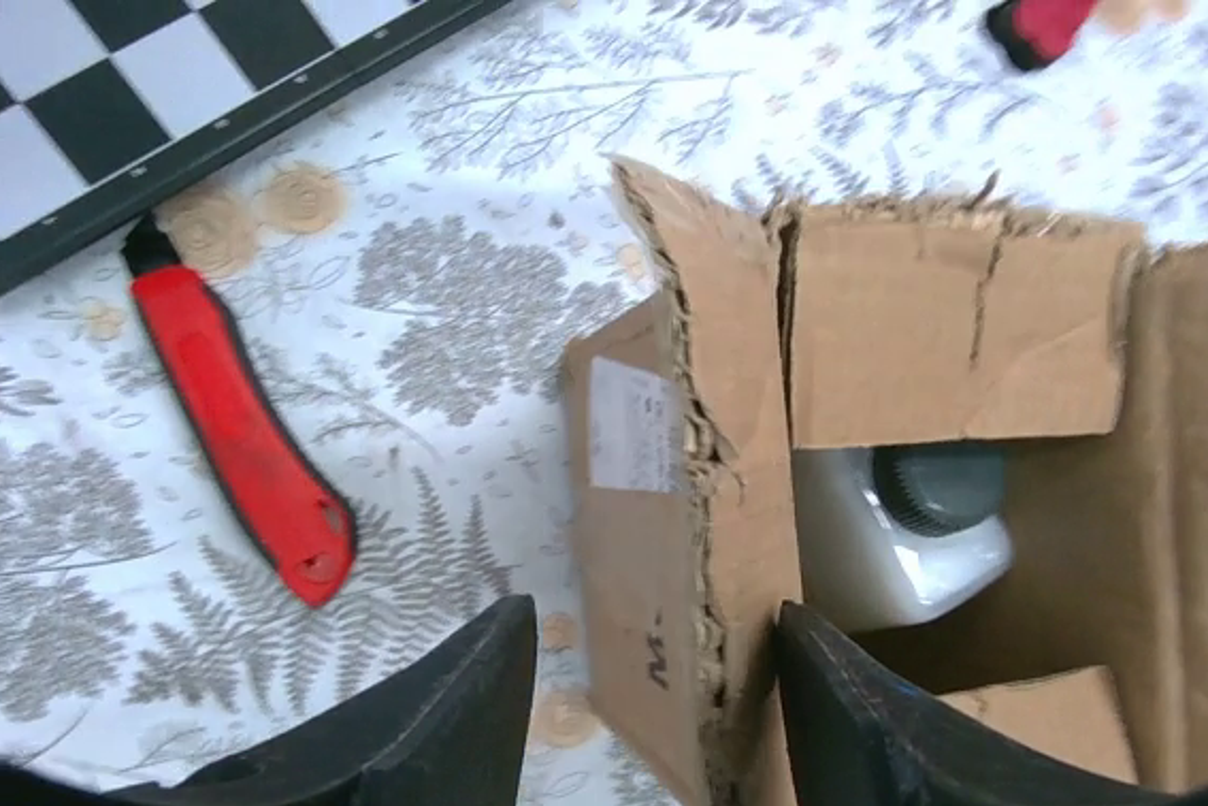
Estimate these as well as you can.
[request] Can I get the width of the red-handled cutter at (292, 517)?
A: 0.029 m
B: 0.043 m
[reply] A
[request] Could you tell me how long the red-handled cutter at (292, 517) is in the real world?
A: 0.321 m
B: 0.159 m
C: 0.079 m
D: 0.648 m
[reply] B
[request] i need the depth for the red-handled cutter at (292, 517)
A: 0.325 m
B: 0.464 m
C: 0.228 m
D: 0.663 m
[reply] A
